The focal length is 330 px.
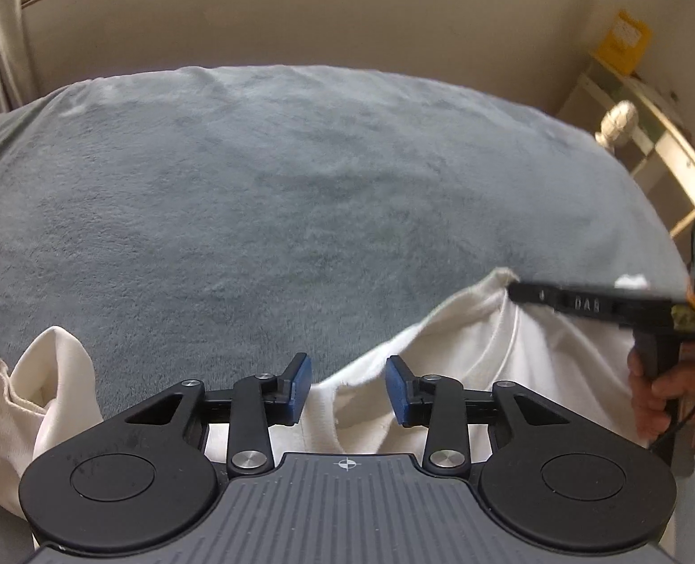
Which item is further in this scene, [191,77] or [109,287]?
[191,77]

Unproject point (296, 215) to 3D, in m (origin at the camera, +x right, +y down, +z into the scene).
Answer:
(-0.039, -0.052, 0.252)

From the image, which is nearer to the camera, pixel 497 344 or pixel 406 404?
pixel 406 404

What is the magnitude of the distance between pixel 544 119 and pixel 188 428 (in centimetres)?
67.0

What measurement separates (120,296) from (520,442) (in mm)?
232

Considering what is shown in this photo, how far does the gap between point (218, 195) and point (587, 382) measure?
13.11 inches

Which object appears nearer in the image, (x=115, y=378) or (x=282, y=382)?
(x=282, y=382)

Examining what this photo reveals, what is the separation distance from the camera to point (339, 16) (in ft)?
2.479

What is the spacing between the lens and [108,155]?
248mm

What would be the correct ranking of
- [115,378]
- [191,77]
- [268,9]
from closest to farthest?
[115,378] < [191,77] < [268,9]

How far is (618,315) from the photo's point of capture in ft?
0.508

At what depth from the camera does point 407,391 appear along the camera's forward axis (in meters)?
0.105

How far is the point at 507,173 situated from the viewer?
0.351m

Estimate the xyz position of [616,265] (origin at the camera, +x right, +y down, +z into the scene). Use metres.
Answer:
(0.342, -0.023, 0.325)

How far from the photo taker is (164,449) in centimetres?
6.0

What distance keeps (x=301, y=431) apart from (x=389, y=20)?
1082 mm

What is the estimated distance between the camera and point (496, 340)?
8.57 inches

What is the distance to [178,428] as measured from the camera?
2.73 inches

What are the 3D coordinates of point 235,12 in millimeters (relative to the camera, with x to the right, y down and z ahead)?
(-317, -768, 680)

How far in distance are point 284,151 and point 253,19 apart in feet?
2.603

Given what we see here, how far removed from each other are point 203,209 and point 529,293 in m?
0.258

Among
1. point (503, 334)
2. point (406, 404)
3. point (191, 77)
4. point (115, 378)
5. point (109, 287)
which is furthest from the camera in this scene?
point (191, 77)

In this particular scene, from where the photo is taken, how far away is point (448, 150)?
13.54 inches
